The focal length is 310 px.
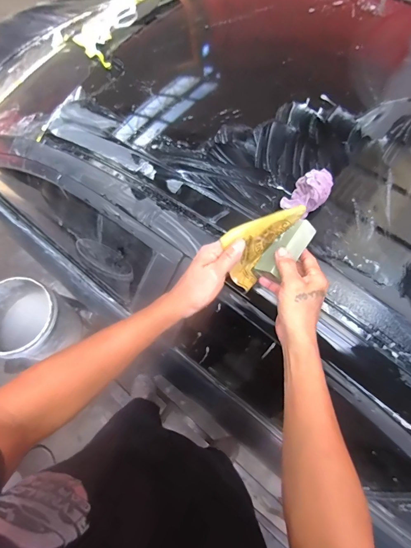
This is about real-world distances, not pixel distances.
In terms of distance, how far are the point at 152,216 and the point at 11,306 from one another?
3.191 ft

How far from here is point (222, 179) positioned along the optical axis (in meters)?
0.703

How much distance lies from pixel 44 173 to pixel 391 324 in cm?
94.5

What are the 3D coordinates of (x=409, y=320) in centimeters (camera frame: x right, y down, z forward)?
(38.0, 8.6, 57.2)

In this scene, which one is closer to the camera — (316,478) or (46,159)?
(316,478)

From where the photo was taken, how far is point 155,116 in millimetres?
1535

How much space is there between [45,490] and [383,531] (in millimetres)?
978

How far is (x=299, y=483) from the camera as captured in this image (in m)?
0.338

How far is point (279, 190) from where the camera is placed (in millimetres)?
673

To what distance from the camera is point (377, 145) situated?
70.6 centimetres

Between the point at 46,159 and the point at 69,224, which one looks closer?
the point at 46,159

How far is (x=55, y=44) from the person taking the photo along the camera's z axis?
133.6cm

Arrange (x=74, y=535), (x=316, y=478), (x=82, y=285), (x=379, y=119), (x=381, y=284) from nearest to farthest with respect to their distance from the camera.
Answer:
(x=74, y=535), (x=316, y=478), (x=381, y=284), (x=379, y=119), (x=82, y=285)

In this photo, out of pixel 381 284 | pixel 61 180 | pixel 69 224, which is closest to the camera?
pixel 381 284

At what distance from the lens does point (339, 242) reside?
62.7 cm

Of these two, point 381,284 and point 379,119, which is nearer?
point 381,284

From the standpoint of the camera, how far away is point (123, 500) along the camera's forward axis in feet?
0.997

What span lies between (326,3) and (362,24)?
0.144 meters

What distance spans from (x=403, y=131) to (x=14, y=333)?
5.205 feet

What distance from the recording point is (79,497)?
0.245 metres

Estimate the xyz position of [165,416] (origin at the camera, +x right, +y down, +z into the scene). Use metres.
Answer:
(-0.174, 0.615, 1.330)

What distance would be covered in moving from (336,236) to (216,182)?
0.286 m

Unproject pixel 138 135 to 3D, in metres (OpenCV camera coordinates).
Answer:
(-0.329, -0.677, 1.498)
